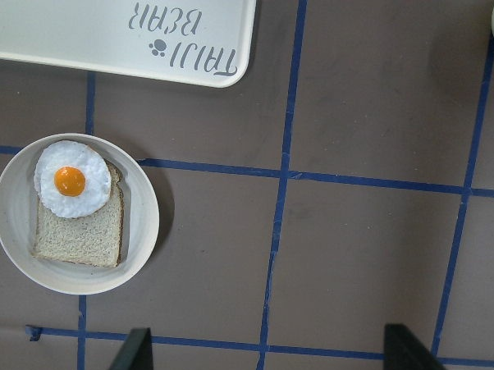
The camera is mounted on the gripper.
Prompt: Along the tool's pointing axis, how far past the tip is the bread? (Unit: inches)
Response: approx. 12.1 inches

Prompt: In the gripper's frame of reference, is the plate at pixel 16,194 up or down from the jaws' axis, and how much? (Unit: inches)
Response: 1.0 inches up

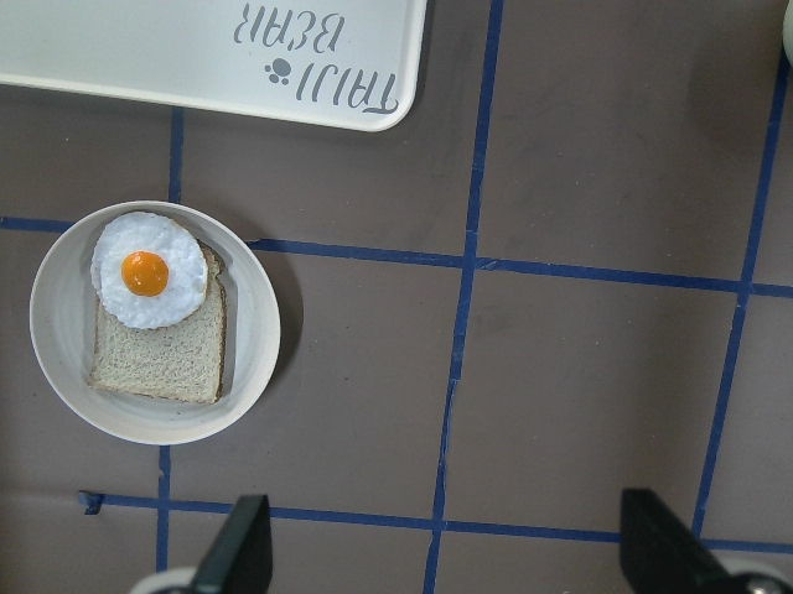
Prompt: Along the tool's pointing axis, how far past the tip is the bread? (Unit: inches)
Response: approx. 12.1 inches

Prompt: In the gripper's frame of reference, is the fried egg up or down from the jaws' axis, and how much? (Unit: inches)
Response: 2.1 inches up

